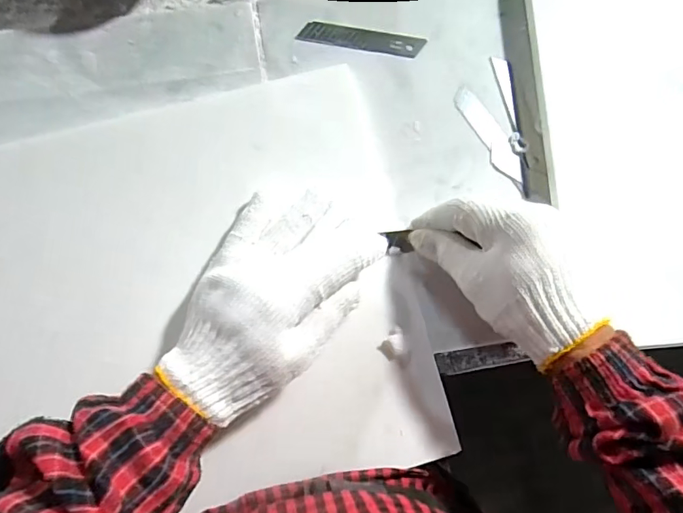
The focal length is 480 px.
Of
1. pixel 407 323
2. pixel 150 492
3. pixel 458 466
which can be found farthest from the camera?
pixel 458 466

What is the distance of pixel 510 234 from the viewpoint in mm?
292

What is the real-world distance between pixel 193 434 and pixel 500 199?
0.909ft

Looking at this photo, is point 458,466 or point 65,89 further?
point 458,466

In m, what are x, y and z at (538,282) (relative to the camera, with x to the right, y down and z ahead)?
(0.118, 0.015, 0.287)

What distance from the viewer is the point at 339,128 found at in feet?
1.23

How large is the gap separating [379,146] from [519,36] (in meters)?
0.15

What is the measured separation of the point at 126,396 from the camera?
29.1cm

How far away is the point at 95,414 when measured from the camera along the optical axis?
0.866 feet

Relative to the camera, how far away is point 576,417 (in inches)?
11.09

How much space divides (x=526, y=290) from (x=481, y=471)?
39.03 inches

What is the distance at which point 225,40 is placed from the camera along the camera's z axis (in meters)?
0.39

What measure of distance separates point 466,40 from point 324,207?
0.19 meters

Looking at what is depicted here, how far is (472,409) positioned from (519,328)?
956 millimetres

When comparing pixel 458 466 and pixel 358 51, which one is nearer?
pixel 358 51

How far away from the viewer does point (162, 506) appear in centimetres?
27.0

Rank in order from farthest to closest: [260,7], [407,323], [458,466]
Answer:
[458,466] > [260,7] > [407,323]

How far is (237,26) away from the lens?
389mm

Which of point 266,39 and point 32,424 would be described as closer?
point 32,424

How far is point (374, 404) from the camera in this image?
13.52 inches

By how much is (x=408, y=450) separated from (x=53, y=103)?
0.37m

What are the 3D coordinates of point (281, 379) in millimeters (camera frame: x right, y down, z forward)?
(-37, 76, 299)

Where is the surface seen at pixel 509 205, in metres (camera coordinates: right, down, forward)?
(0.133, -0.040, 0.377)
